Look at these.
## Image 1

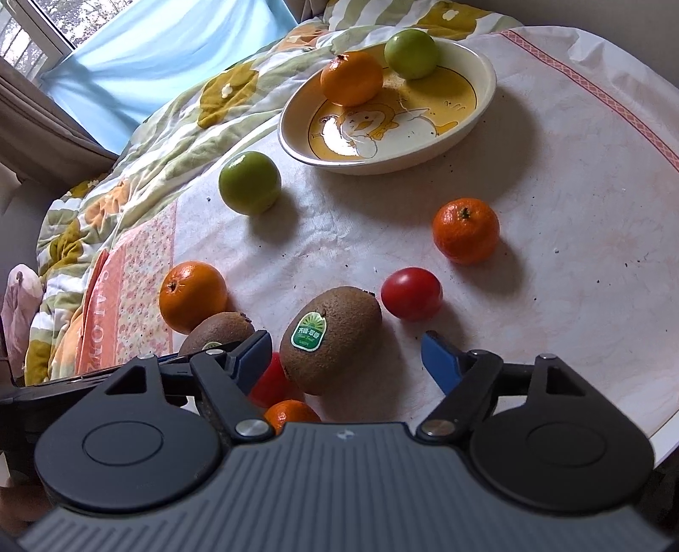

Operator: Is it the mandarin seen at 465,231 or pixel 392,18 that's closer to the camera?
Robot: The mandarin seen at 465,231.
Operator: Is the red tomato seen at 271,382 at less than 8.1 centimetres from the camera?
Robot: No.
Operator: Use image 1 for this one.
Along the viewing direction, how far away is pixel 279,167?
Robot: Approx. 30.1 centimetres.
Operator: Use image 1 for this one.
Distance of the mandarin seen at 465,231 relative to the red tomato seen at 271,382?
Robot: Approx. 14.1 centimetres.
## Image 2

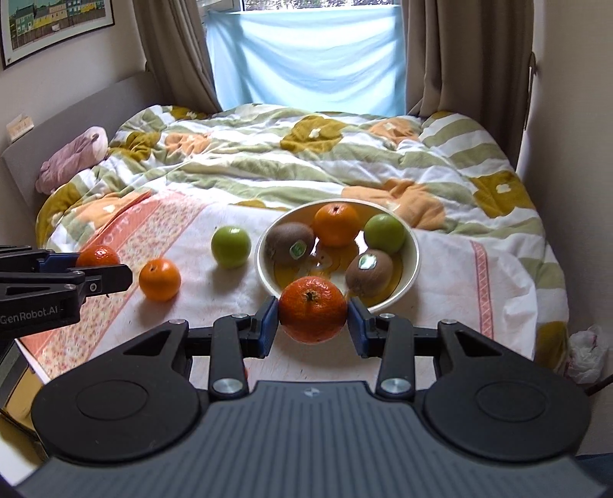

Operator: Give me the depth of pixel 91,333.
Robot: Approx. 29.9 centimetres.
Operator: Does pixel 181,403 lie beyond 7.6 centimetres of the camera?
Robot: No.
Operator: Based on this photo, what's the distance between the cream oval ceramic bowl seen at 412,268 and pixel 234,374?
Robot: Approx. 28.9 centimetres.
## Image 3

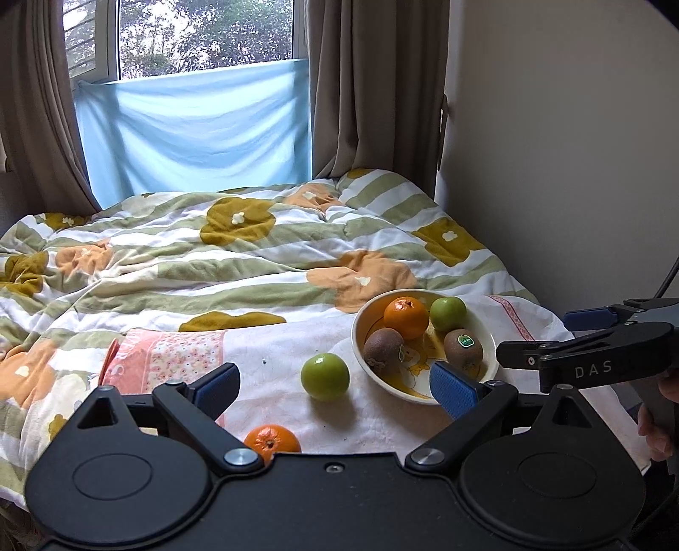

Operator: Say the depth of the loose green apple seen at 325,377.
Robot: Approx. 34.1 centimetres.
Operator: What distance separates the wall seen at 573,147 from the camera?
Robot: Approx. 68.5 centimetres.
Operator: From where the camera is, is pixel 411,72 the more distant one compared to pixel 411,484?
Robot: Yes.
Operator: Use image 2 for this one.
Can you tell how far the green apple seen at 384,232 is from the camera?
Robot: Approx. 34.0 centimetres.
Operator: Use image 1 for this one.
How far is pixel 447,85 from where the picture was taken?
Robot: Approx. 25.6 centimetres.
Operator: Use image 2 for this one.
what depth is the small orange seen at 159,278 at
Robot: Approx. 32.3 centimetres.
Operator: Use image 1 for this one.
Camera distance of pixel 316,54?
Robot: Approx. 71.8 centimetres.
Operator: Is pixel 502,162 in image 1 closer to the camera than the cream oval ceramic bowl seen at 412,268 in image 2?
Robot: Yes.
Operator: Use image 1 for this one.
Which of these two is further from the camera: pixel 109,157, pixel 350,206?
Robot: Pixel 109,157.
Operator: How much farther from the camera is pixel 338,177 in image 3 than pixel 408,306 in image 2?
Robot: 104.8 centimetres.
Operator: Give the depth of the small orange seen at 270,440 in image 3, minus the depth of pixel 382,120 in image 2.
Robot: -95.4 centimetres.
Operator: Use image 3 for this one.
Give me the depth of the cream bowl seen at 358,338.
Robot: Approx. 40.5 centimetres.
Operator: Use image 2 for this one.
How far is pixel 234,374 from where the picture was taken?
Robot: Approx. 6.2 centimetres.
